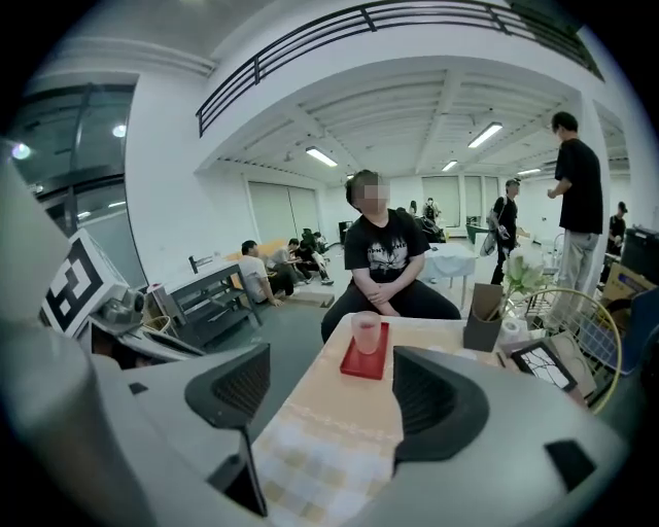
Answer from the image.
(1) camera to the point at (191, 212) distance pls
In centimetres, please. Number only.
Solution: 193
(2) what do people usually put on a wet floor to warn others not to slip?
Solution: a wet floor sign
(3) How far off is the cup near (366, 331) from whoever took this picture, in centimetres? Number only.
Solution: 36
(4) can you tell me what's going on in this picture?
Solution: a person in a black t-shirt sits facing a table with a cup on a red tray, while other people sit and stand around the big white room behind them, seen past the gripper's two jaws.
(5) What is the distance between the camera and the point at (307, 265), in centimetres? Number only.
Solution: 315
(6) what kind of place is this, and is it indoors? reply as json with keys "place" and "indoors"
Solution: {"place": "large open room with white walls and an upper balcony", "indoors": true}
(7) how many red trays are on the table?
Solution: just one
